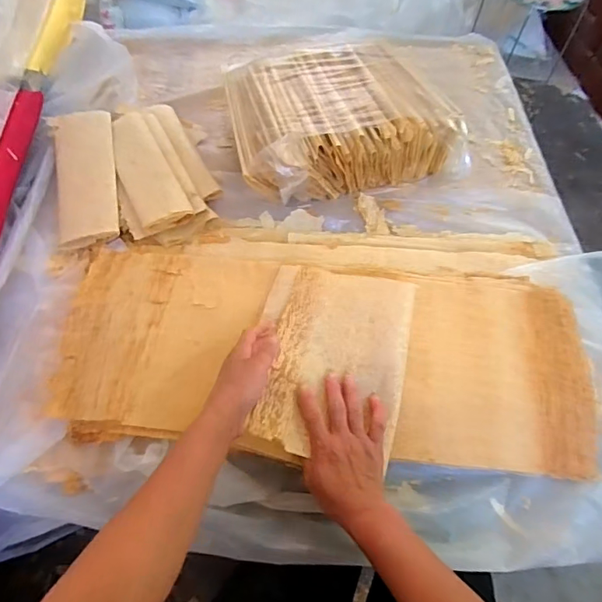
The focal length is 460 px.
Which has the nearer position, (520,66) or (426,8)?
(426,8)

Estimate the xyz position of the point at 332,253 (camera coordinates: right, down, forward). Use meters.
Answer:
(0.049, -0.074, 0.719)

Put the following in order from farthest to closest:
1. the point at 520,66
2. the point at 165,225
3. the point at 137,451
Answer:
1. the point at 520,66
2. the point at 165,225
3. the point at 137,451

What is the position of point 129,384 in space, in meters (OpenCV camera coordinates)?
(-0.218, 0.106, 0.583)

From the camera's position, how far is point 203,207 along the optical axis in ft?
2.508

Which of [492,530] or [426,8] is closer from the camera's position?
[492,530]

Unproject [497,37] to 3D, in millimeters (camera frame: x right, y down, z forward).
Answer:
(759, -1018, 1772)

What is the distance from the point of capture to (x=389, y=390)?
0.585 m

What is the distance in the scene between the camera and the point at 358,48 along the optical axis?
0.864 meters

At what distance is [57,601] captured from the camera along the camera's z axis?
0.332m

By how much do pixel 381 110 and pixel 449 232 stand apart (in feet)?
0.784

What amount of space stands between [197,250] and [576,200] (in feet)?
4.225

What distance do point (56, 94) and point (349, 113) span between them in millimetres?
523

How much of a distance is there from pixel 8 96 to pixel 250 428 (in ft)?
2.162

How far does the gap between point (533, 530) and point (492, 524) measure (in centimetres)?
4.9

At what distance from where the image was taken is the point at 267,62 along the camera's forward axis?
0.838m

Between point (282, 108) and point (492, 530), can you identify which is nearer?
point (492, 530)

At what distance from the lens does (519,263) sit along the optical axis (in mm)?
731

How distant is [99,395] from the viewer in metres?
0.578

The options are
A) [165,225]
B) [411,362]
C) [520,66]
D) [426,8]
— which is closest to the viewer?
[411,362]

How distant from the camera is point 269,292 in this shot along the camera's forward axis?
0.666m

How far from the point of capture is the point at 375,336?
2.001ft

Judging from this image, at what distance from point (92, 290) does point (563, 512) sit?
681 millimetres
